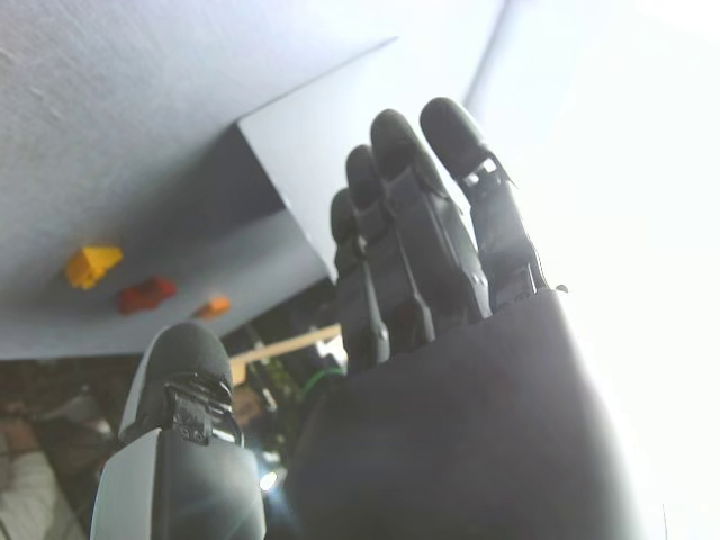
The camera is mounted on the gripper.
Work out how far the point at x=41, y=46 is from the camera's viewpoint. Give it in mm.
about 156 millimetres

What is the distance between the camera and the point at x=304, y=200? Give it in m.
about 0.257 metres

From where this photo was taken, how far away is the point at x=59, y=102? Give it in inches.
about 7.2 inches

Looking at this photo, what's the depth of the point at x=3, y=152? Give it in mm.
about 190 millimetres

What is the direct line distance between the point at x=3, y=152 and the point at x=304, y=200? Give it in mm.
about 161 millimetres

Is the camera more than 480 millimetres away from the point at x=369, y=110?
no

